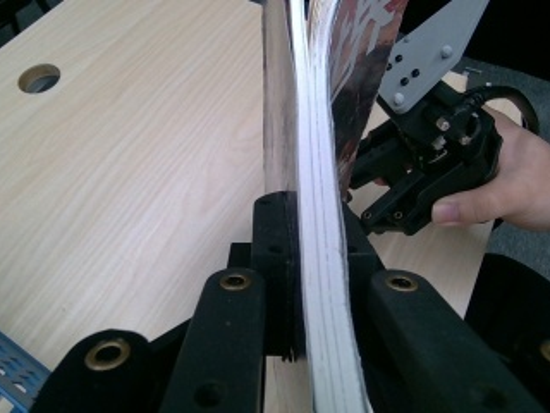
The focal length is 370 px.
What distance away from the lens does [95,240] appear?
34.0 cm

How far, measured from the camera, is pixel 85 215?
1.155ft

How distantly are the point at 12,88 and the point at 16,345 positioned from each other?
30.5 centimetres

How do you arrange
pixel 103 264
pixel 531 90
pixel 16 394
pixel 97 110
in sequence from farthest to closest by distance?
pixel 531 90 > pixel 97 110 > pixel 103 264 > pixel 16 394

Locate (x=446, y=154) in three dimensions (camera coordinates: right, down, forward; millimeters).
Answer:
(106, -33, 234)

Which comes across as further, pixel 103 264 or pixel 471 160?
pixel 103 264

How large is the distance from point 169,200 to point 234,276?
300 mm

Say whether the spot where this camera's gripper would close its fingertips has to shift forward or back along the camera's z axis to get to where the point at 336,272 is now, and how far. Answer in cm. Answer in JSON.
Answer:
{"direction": "back", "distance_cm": 4.7}

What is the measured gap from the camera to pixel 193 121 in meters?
0.408

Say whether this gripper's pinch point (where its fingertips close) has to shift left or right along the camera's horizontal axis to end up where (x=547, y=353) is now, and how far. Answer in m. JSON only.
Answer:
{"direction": "right", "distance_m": 0.036}

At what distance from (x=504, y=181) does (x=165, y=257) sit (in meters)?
0.267

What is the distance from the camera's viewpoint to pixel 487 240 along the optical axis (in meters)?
0.345

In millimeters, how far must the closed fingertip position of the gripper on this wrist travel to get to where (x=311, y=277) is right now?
48

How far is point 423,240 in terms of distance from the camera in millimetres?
343

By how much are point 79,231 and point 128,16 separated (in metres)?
0.318

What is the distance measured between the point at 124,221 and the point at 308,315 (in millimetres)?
323

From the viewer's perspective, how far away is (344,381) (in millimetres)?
58

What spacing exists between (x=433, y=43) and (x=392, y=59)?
0.96 inches

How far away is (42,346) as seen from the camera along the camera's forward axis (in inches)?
11.63

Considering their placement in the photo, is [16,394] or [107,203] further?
[107,203]

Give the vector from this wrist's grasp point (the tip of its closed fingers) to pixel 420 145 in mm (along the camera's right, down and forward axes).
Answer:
(83, -45, 120)

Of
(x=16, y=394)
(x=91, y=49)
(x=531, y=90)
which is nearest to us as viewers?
(x=16, y=394)

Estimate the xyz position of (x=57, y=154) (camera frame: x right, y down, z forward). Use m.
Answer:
(-0.229, -0.055, 0.386)

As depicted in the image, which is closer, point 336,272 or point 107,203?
point 336,272

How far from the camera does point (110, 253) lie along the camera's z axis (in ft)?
1.096

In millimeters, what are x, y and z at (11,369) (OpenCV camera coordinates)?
(-174, 107, 240)

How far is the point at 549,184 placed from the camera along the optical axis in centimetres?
24.0
